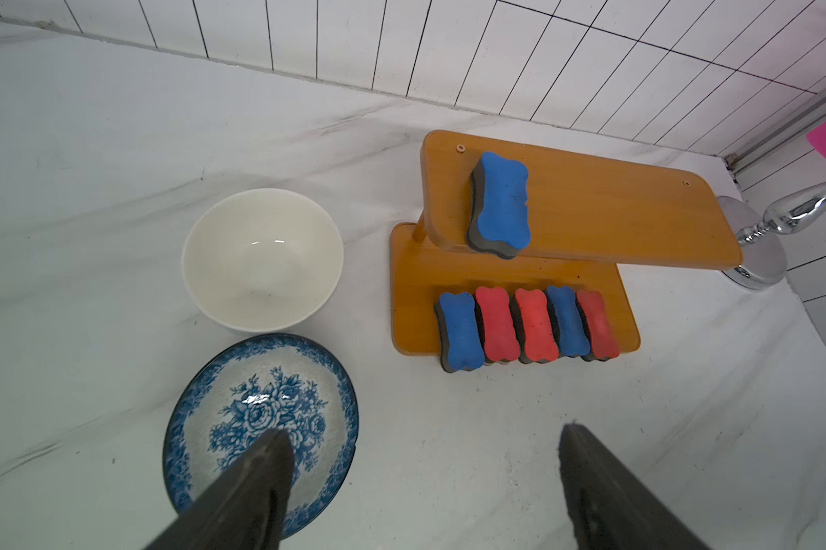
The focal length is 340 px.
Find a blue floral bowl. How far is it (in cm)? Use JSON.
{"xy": [273, 380], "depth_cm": 27.5}
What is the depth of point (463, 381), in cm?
33.4
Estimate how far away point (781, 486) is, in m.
0.383
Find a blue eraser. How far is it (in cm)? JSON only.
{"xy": [564, 312], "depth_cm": 35.9}
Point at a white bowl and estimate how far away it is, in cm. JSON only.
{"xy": [263, 248], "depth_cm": 32.7}
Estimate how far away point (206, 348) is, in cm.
28.7
